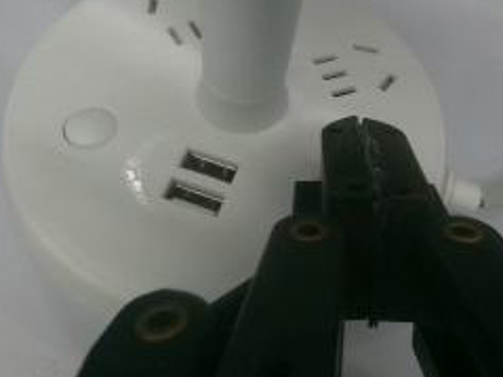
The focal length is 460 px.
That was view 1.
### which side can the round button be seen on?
Left.

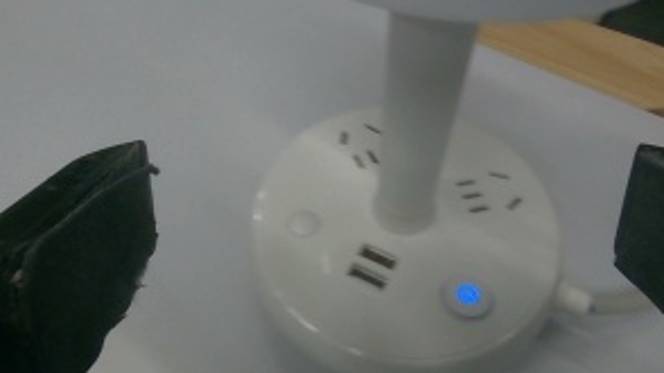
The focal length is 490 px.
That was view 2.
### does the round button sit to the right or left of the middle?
Right.

